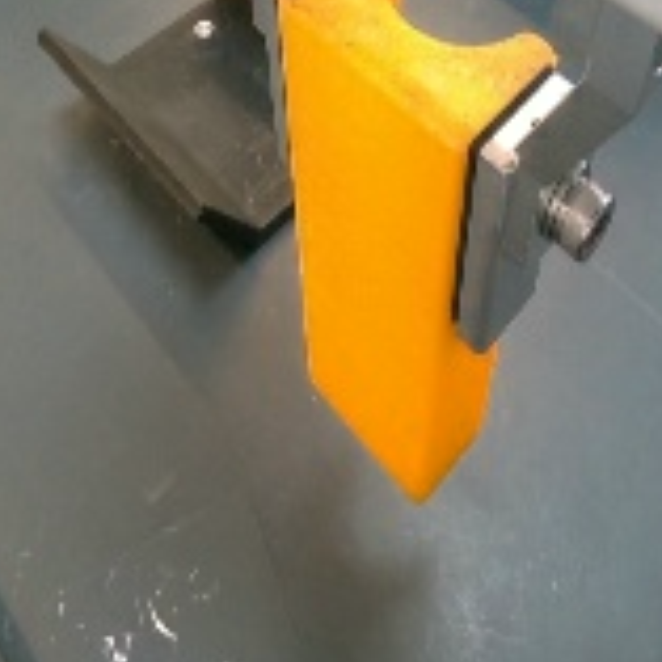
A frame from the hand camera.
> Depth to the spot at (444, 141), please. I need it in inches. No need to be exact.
About 4in.
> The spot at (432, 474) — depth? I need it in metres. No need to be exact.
0.18m, roughly.
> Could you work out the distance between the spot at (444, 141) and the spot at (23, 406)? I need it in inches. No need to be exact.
Somewhere around 8in.
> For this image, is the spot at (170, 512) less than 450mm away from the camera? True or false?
true
